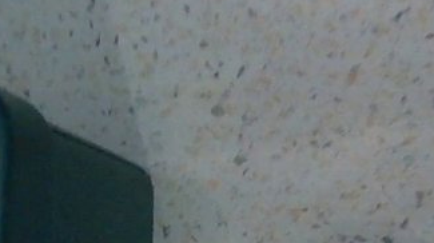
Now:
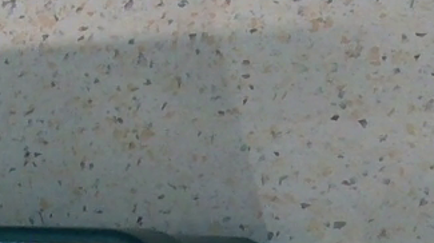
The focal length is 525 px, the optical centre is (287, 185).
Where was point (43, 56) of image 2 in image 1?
out of view
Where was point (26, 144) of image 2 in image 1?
out of view
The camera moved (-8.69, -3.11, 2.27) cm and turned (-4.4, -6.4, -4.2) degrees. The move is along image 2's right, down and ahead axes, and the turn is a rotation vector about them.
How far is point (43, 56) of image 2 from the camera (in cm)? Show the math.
Match in image 1: out of view, so can't triangulate
Estimated depth ~ 18.2 cm
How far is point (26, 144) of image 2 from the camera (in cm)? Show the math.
Match in image 1: out of view, so can't triangulate
Estimated depth ~ 18.1 cm
